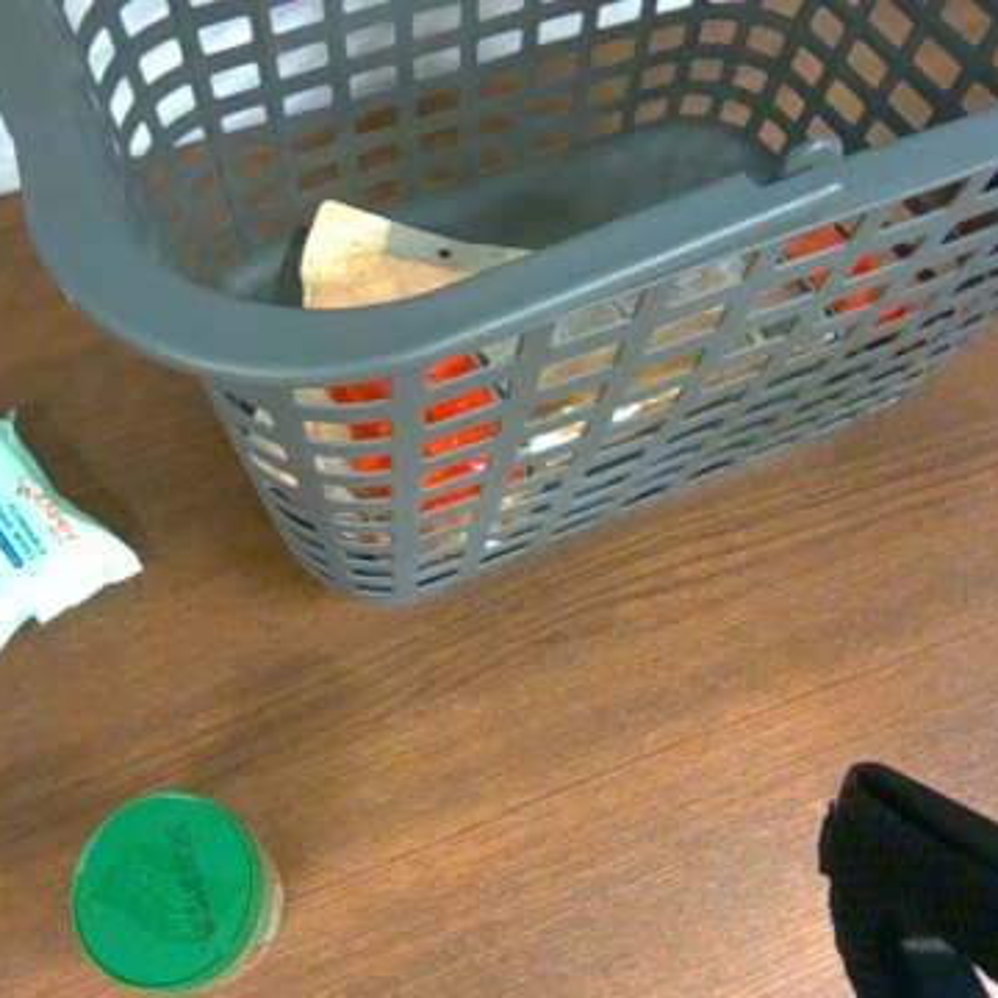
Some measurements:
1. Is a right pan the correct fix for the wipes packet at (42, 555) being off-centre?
No
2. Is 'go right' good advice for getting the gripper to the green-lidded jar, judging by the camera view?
No
